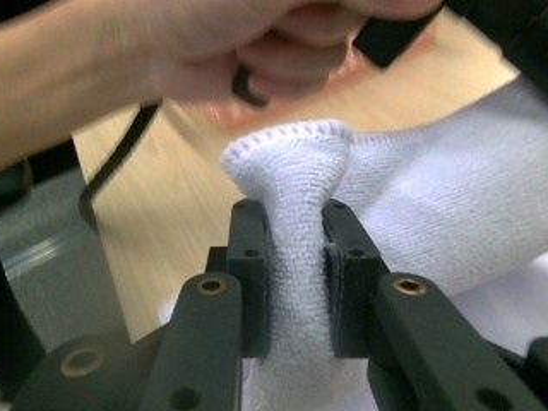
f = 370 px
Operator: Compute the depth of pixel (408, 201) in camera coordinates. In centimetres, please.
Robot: about 13.1 cm
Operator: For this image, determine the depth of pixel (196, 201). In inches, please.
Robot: about 11.9 in
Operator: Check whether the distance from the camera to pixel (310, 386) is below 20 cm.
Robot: yes
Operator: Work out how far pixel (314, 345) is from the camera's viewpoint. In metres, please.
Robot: about 0.084 m
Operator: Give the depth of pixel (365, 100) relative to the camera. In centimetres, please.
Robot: about 37.5 cm
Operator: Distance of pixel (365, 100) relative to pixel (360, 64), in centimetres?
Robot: about 5.0 cm
